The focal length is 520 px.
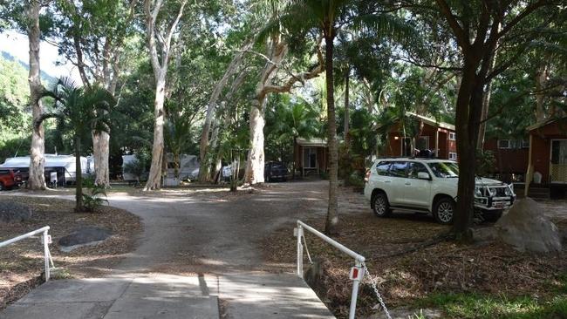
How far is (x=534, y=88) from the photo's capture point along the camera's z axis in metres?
24.3

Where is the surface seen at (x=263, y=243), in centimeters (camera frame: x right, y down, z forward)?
(-44, 187, 1162)

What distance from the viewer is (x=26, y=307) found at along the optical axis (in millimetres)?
6023

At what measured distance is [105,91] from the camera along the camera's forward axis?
15.7 m

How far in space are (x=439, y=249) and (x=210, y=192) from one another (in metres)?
15.9

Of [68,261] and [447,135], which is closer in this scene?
[68,261]

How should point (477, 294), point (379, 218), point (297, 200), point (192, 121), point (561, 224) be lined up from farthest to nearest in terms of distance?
point (192, 121), point (297, 200), point (379, 218), point (561, 224), point (477, 294)

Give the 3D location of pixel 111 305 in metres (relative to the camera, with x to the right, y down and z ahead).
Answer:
(-1.99, 1.69, 6.03)

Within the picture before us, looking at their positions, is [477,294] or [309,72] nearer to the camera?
[477,294]

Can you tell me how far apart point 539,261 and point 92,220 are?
36.6ft

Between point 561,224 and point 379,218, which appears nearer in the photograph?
point 561,224

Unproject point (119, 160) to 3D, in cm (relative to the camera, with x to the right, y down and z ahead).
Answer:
(-1565, 13, 4994)

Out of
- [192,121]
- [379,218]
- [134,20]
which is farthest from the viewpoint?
[192,121]

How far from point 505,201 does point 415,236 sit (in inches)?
123

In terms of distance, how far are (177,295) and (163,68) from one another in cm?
2130

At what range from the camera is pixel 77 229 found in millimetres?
12805

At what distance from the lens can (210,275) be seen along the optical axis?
8125mm

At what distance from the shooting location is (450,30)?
13438 millimetres

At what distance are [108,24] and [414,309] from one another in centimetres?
2040

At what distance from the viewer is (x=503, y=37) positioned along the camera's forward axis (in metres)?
12.8

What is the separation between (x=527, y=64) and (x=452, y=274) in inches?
399

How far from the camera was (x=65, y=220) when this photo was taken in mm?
14250

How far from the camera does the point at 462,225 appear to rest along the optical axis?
10.0m
